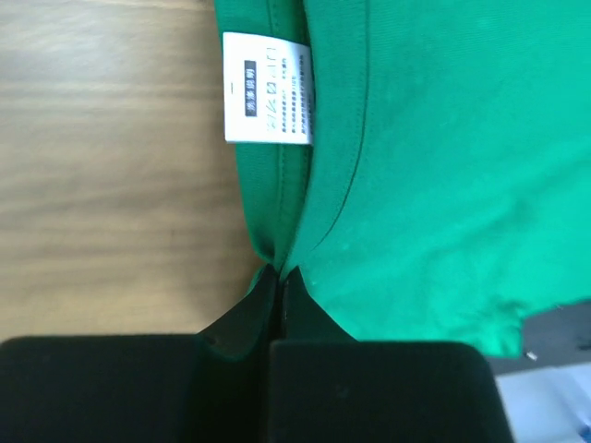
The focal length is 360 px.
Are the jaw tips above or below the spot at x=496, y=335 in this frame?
In the frame, the jaw tips are above the spot at x=496, y=335.
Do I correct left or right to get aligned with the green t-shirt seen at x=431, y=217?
Going by the photo, right.
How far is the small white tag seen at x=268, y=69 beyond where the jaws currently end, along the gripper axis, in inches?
About 1.5 in along the axis.
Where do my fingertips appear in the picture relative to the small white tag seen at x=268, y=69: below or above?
In the picture, the fingertips are below the small white tag seen at x=268, y=69.
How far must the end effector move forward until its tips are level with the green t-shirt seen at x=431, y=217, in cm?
The green t-shirt seen at x=431, y=217: 4.5 cm.
